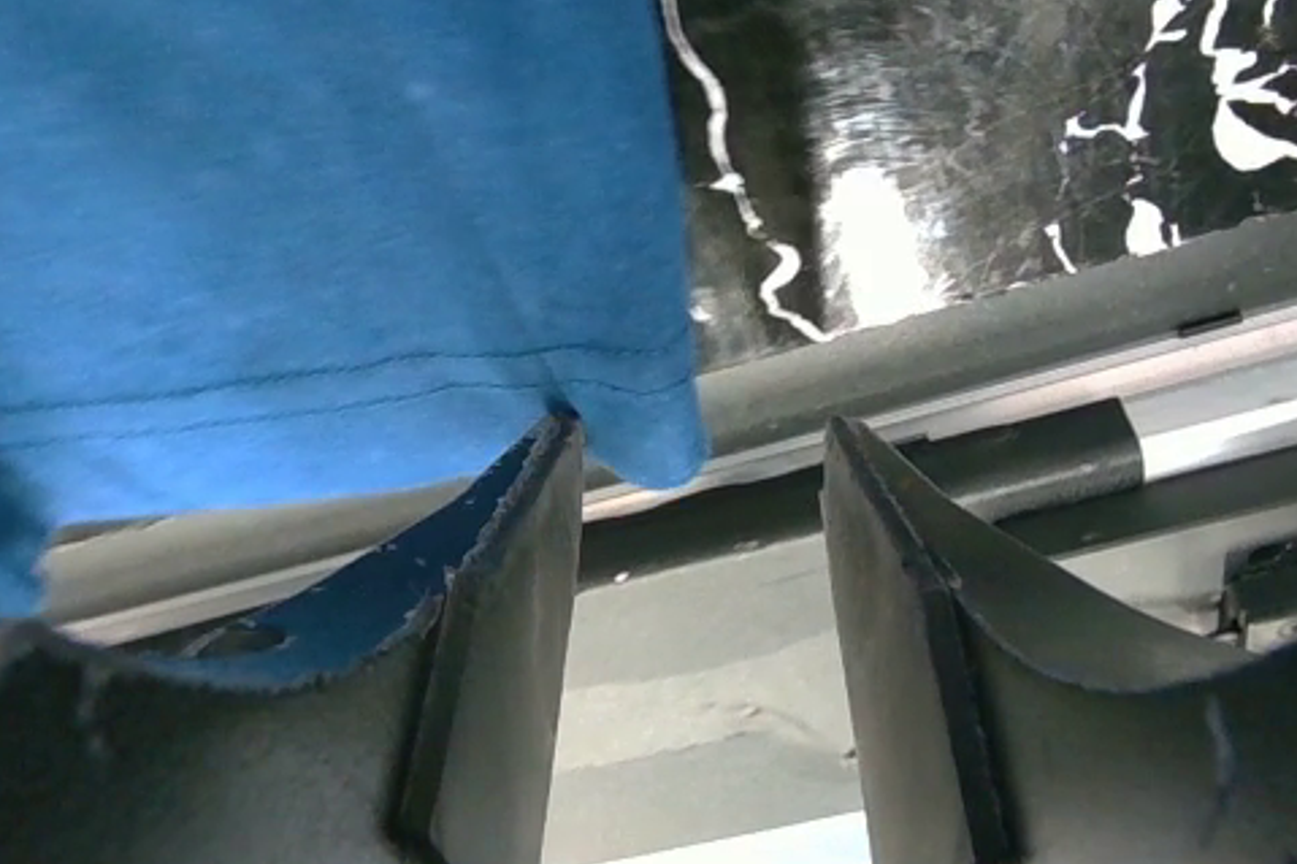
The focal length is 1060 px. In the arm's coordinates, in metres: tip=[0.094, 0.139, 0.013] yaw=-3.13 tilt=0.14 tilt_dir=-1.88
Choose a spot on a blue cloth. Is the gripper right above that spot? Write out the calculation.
Blue cloth: at (258, 158)
Going straight down, the gripper lands at: (697, 405)
Offset right in the picture: about -0.047 m
Offset up in the picture: about 0.050 m
Picture right, in the arm's axes = (cos(yaw), sin(yaw)) = (cos(-3.13), sin(-3.13)) = (-1.000, -0.012)
Picture up, in the arm's axes = (-sin(yaw), cos(yaw)) = (0.012, -1.000)
Move = offset right * picture right + offset up * picture up = -0.047 * (-1.000, -0.012) + 0.050 * (0.012, -1.000) = (0.048, -0.049) m
New position = tip + move = (0.094, 0.139) + (0.048, -0.049) = (0.142, 0.090) m
Length of the move = sqrt(0.048^2 + (-0.049)^2) = 0.069 m
Lined up (within 0.02 m)? 0.069 >= 0.02, so no
